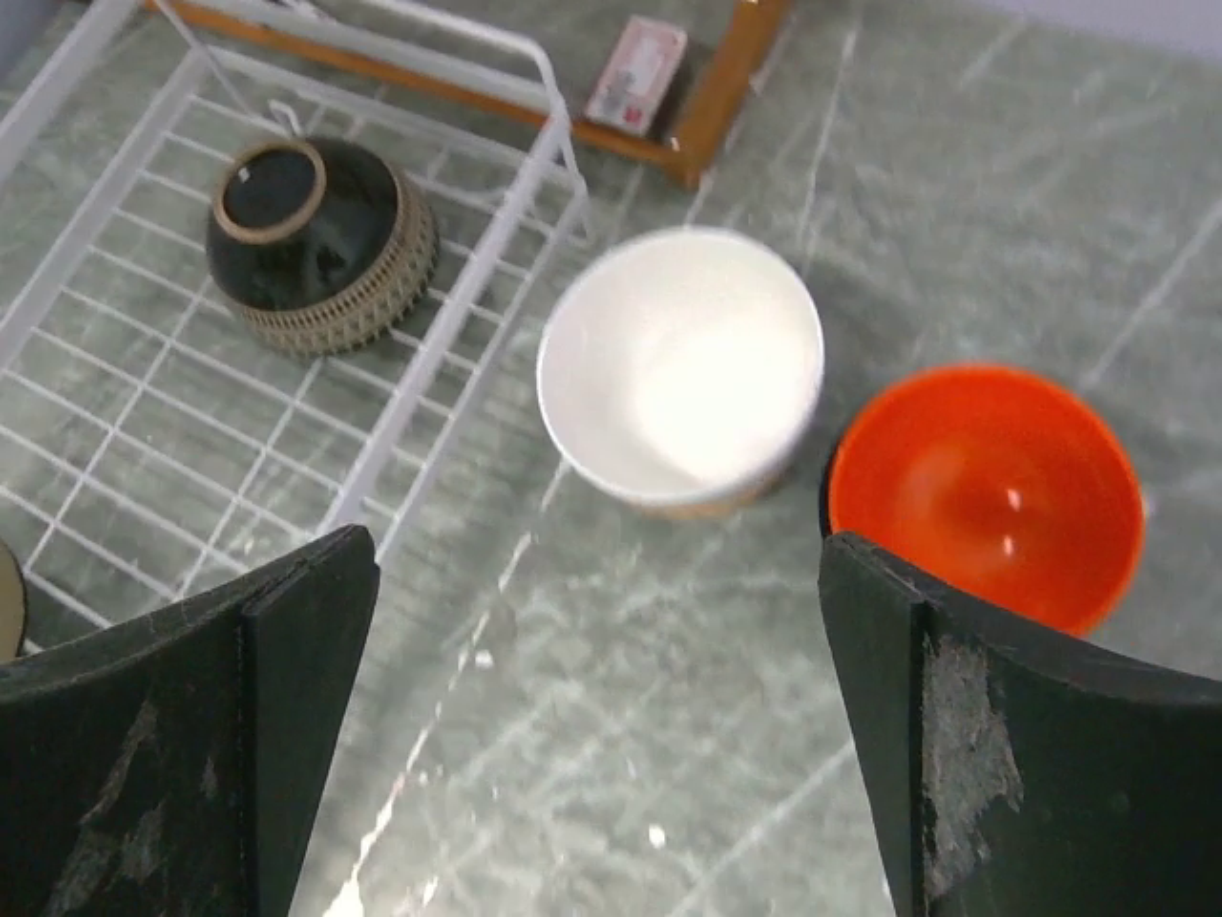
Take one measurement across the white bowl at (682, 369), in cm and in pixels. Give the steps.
Physical size: about 12.0 cm
Opposite edges: (615, 498), (746, 236)
Apparent size = sqrt((746 - 615)^2 + (498 - 236)^2) = 293 px
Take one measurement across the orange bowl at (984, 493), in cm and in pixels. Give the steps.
Physical size: about 11.3 cm
Opposite edges: (854, 419), (1141, 545)
Apparent size = sqrt((1141 - 854)^2 + (545 - 419)^2) = 313 px
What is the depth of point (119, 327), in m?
0.451
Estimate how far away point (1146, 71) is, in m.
0.405
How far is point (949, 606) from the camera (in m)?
0.101
